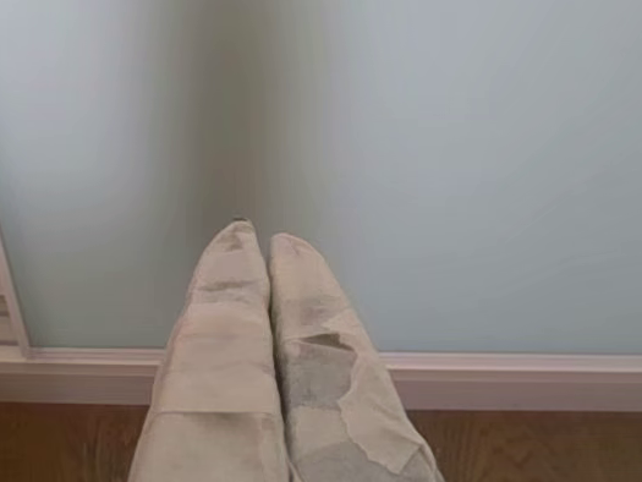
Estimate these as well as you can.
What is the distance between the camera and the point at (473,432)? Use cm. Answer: The camera is 99 centimeters from the point at (473,432).
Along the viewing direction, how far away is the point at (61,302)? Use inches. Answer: I'd say 32 inches.
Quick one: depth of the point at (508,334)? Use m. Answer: 0.93 meters.
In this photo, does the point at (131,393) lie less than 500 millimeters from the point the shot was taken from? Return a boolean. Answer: False
